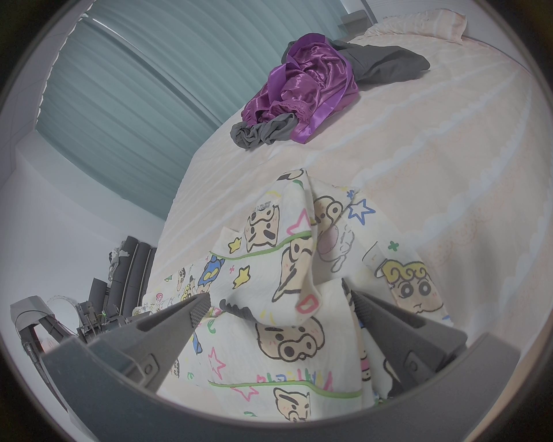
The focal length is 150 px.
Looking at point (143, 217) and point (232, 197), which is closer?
point (232, 197)

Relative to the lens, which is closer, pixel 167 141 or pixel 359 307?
pixel 359 307

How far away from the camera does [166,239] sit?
0.459 metres

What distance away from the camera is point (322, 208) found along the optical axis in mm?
131

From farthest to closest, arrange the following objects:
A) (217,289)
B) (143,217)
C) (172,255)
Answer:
(143,217) → (172,255) → (217,289)

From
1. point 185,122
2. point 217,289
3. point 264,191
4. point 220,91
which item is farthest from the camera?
point 185,122

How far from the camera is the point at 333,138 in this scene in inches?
7.44

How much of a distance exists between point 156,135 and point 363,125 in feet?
5.955

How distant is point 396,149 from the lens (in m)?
0.123

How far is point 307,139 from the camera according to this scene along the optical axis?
8.50 inches

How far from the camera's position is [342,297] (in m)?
0.079

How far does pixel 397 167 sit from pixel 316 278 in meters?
0.131

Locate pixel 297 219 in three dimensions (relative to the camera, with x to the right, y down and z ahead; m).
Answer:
(0.014, -0.001, 0.096)

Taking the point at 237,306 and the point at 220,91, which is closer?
the point at 237,306

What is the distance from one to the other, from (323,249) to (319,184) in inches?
2.51

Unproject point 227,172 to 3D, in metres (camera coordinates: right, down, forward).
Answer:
(-0.124, -0.124, 0.358)

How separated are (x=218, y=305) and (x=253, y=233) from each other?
0.234 ft

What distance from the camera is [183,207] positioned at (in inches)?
19.20

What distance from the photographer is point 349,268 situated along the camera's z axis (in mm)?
107

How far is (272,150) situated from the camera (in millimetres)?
269

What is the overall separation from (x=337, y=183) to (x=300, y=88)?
171mm

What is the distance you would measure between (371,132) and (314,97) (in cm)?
11.2

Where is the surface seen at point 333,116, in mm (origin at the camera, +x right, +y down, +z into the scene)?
(99, -180, 212)
